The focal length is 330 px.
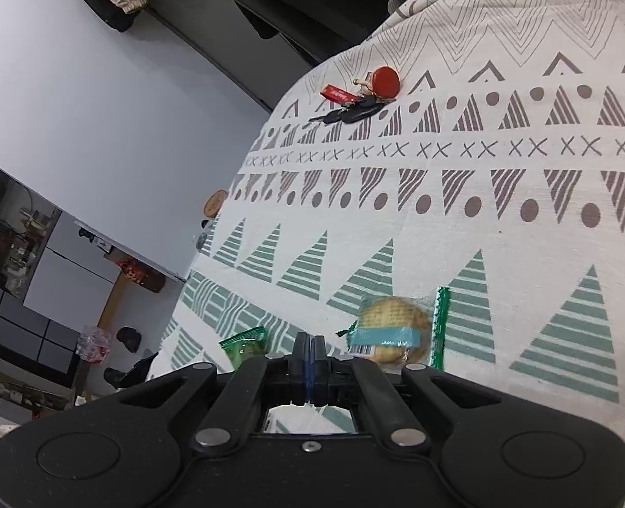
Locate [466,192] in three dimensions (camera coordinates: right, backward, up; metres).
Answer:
(0.122, -0.241, 0.049)

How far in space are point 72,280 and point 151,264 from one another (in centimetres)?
124.1

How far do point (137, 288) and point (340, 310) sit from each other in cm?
215.1

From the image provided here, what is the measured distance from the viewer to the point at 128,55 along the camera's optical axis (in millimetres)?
1084

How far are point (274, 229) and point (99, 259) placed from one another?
2366 mm

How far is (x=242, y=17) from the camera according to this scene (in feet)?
3.369

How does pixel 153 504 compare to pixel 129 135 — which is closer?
pixel 153 504

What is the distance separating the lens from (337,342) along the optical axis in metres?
0.265

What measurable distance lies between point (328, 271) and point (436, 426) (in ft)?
0.810

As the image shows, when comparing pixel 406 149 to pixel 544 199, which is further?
pixel 406 149

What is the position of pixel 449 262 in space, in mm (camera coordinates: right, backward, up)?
(99, -227, -6)

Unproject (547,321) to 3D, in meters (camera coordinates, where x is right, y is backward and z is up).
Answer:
(0.138, -0.156, -0.039)

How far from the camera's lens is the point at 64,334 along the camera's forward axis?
2.374 meters

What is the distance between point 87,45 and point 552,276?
160.4 centimetres

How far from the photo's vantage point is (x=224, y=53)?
1278mm

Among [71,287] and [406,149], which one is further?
[71,287]

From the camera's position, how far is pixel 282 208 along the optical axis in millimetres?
412

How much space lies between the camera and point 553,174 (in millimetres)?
189

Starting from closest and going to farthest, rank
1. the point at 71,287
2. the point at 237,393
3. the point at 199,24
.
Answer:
the point at 237,393 → the point at 199,24 → the point at 71,287

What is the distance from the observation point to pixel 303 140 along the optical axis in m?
0.447

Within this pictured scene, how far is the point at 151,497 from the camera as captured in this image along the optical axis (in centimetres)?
3.6

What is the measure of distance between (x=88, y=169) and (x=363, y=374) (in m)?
1.401

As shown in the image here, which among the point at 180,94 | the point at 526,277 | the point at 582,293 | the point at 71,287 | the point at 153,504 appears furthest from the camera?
the point at 71,287
